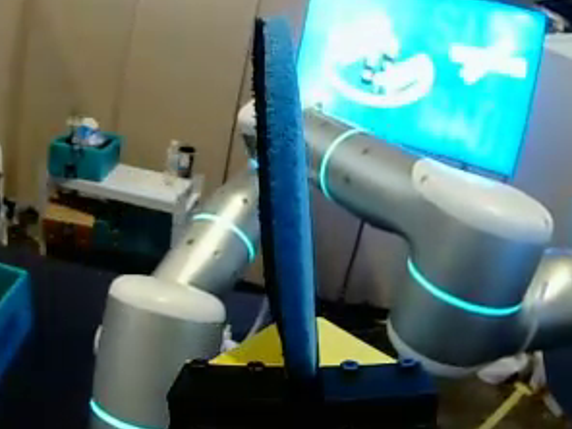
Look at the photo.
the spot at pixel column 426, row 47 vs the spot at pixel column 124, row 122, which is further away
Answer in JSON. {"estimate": "spot at pixel column 124, row 122"}
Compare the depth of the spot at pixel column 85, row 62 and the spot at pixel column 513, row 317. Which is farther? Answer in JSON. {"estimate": "spot at pixel column 85, row 62"}
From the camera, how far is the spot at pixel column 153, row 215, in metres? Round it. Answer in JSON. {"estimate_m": 1.9}
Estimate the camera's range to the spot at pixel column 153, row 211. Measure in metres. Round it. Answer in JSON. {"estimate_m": 1.9}
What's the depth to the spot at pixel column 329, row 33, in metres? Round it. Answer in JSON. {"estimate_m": 1.6}
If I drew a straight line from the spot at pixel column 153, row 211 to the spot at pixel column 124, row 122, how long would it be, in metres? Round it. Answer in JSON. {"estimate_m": 0.7}
